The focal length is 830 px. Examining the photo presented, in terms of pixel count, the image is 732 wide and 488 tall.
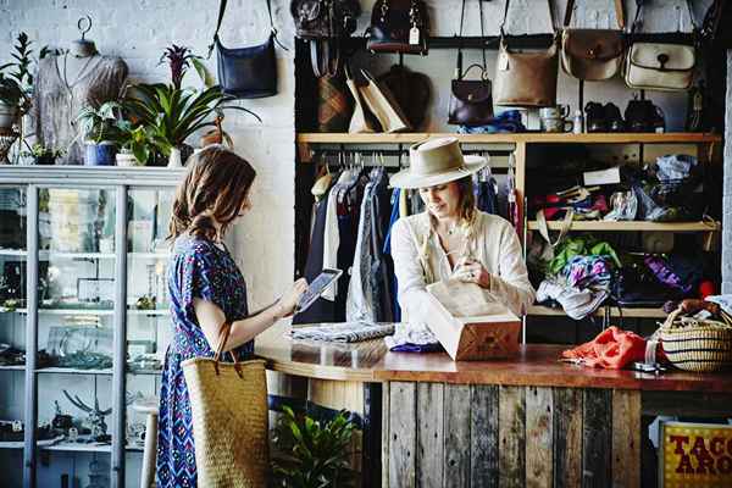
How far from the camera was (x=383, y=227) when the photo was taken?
5031 mm

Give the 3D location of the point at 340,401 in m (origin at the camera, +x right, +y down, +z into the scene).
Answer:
(-0.09, 0.55, 2.85)

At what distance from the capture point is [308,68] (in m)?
5.34

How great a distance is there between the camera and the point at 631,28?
5035 millimetres

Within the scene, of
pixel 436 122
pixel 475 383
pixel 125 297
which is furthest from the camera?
pixel 436 122

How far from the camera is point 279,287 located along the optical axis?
16.9ft

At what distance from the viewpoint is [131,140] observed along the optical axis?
4.68m

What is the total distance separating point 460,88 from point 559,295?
4.54 ft

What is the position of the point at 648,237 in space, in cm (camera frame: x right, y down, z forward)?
(186, -4, 544)

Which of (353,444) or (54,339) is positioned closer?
(353,444)

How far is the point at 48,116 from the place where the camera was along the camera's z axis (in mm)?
5180

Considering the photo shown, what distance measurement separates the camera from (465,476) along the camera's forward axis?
264 cm

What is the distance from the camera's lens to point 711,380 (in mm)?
2506

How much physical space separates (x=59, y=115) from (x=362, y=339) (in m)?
2.89

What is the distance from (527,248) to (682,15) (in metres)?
1.69

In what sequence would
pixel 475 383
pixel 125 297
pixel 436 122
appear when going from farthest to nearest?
pixel 436 122
pixel 125 297
pixel 475 383

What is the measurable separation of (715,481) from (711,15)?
121 inches

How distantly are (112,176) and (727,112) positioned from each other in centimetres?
354

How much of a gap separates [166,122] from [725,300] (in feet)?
10.2

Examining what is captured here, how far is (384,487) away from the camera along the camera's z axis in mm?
2697

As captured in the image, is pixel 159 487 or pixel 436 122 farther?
pixel 436 122

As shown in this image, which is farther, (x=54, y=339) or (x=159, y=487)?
(x=54, y=339)

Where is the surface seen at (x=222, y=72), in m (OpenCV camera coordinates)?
(-0.88, -1.05, 5.05)
